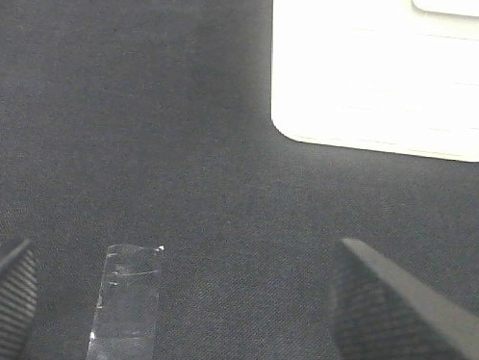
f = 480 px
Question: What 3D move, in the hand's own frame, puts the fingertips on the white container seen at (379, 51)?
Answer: It needs 14.9 centimeters to the right, 1.3 centimeters up and 25.2 centimeters forward.

